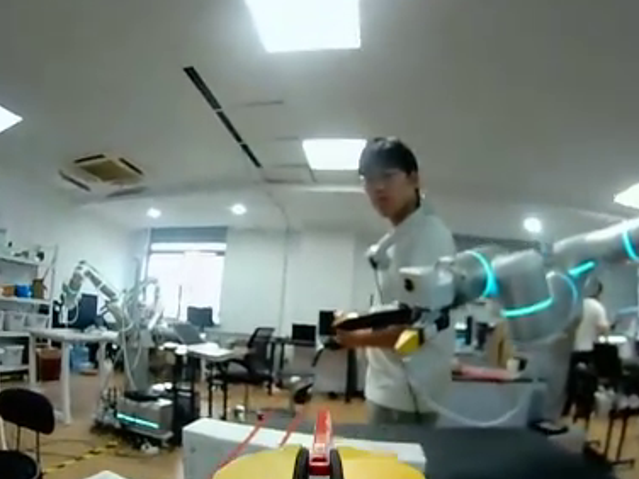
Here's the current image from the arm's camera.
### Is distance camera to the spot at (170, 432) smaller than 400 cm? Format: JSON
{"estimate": true}

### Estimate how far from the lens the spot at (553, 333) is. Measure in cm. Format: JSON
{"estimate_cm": 53}

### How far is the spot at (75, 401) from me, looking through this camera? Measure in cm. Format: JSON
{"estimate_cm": 277}

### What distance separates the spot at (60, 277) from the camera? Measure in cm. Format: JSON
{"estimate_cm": 409}

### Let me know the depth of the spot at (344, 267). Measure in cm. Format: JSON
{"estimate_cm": 529}

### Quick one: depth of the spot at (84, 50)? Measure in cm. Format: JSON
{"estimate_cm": 181}

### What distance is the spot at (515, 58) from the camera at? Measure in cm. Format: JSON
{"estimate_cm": 186}

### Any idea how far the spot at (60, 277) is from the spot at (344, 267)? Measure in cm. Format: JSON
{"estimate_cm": 418}

